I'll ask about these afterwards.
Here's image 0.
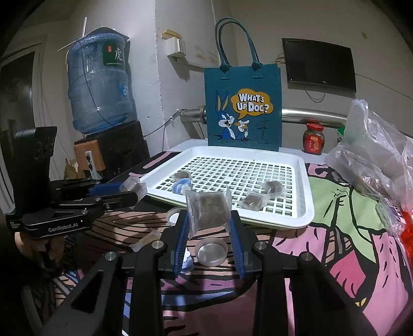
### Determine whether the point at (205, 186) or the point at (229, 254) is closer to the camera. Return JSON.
{"result": "point at (229, 254)"}

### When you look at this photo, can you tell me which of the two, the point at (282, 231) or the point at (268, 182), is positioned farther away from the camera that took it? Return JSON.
{"result": "point at (268, 182)"}

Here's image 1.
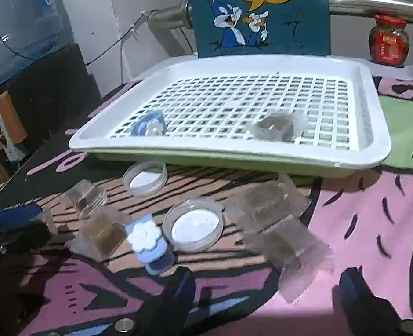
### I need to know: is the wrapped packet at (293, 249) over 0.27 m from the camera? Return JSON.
{"result": false}

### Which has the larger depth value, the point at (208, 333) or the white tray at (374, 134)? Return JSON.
{"result": "white tray at (374, 134)"}

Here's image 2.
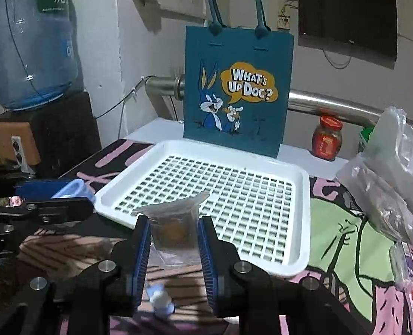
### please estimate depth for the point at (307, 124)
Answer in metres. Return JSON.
{"result_m": 1.58}

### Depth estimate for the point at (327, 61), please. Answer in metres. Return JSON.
{"result_m": 1.34}

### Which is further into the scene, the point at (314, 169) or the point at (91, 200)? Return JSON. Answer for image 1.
{"result": "point at (91, 200)"}

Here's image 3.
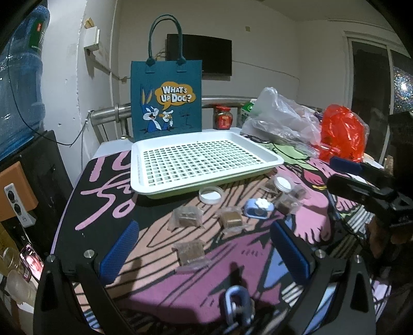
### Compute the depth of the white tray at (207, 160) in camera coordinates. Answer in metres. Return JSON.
{"result_m": 0.37}

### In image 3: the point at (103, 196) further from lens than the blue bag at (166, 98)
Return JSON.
{"result": false}

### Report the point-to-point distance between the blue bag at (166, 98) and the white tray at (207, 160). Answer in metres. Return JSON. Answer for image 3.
{"result_m": 0.31}

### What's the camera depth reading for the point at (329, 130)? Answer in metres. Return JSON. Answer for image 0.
{"result_m": 1.23}

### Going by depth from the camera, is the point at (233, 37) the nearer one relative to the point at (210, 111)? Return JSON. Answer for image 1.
{"result": false}

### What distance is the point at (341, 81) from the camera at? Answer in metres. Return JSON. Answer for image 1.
{"result_m": 0.33}

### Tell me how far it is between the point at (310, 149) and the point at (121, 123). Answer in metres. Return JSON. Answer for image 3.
{"result_m": 0.71}

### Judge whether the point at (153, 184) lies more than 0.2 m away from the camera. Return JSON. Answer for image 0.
{"result": true}

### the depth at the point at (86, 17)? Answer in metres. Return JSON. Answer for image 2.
{"result_m": 0.49}

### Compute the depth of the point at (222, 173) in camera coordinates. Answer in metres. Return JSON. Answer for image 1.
{"result_m": 0.23}

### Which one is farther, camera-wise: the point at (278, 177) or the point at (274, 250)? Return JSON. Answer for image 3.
{"result": "point at (278, 177)"}

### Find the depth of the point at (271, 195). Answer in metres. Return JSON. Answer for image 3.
{"result_m": 0.27}

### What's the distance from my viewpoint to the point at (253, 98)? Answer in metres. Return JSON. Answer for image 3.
{"result_m": 0.75}

